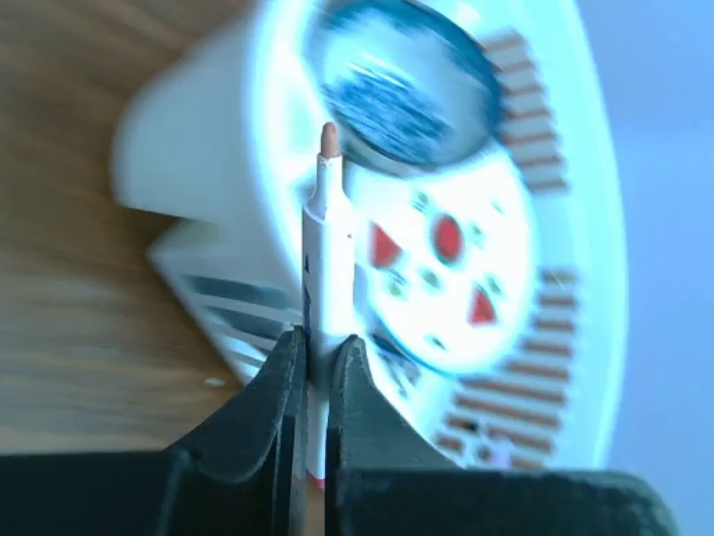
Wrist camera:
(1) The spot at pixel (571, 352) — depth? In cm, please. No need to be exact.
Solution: 48 centimetres
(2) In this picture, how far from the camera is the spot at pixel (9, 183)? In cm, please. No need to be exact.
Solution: 25 centimetres
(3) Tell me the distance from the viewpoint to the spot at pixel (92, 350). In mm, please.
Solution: 284 millimetres
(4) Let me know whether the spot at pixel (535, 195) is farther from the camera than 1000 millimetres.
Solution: nope
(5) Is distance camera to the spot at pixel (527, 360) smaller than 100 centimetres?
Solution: yep
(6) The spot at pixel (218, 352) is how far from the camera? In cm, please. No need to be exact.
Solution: 34 centimetres
